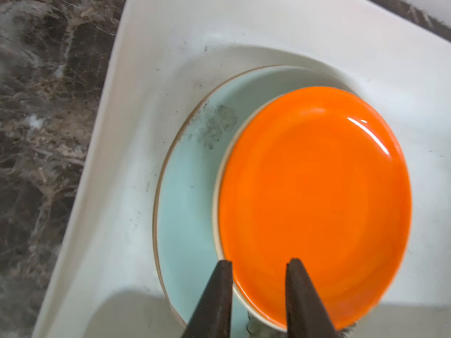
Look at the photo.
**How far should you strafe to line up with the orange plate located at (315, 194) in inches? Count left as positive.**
-1.6

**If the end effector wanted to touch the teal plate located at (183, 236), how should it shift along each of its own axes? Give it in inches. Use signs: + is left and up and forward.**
[1.9, -1.4, 2.1]

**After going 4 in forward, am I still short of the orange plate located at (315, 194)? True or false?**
false

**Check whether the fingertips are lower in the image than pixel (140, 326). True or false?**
false

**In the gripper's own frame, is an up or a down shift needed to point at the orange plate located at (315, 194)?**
down

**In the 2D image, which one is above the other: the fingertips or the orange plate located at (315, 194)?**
the orange plate located at (315, 194)

